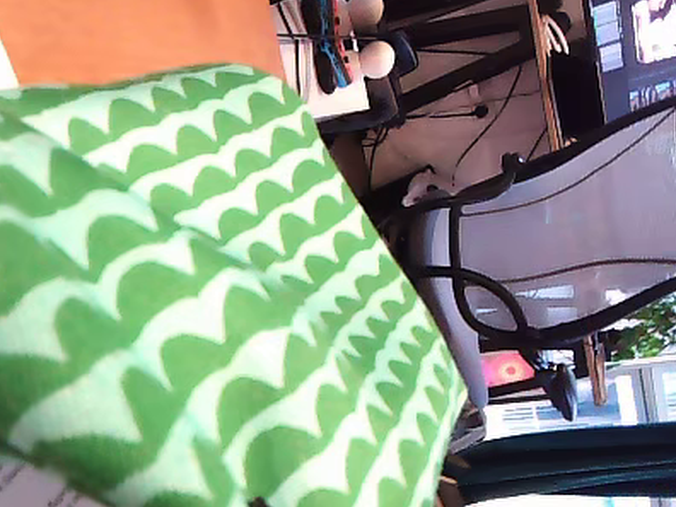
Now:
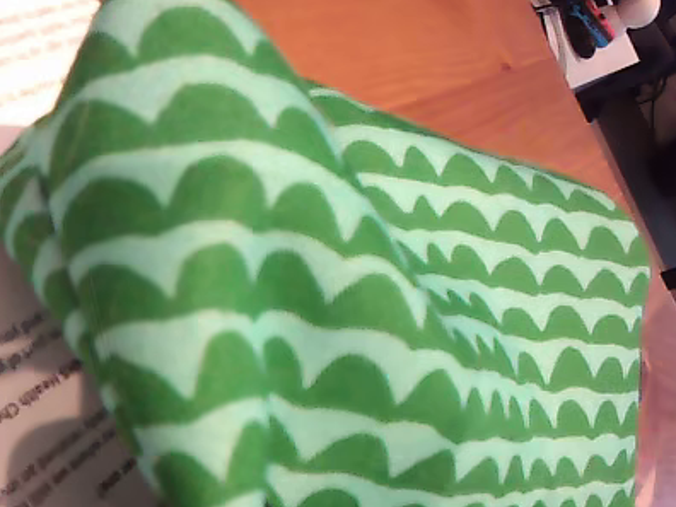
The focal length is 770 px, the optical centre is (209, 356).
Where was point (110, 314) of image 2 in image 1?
moved
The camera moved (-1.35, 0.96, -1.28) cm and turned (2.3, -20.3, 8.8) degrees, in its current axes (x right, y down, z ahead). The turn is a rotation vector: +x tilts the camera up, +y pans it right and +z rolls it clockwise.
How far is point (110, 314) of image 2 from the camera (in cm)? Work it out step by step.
In image 1: it moved, so can't triangulate
Estimated depth ≈ 10.2 cm
